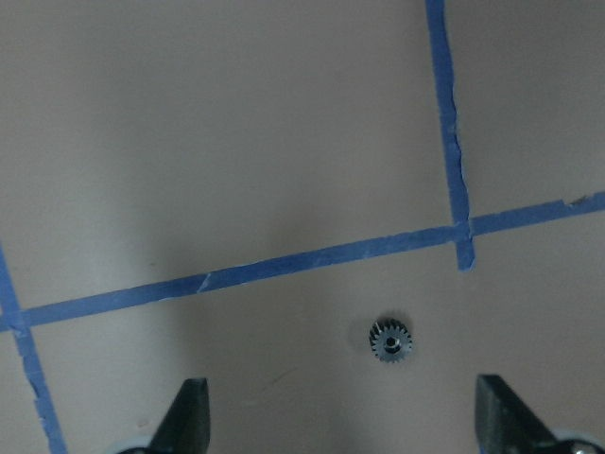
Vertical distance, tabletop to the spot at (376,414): 0.0 centimeters
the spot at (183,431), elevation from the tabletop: 12.1 centimeters
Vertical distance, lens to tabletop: 21.7 centimeters
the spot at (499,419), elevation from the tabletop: 11.5 centimeters
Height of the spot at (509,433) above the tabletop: 12.1 centimeters
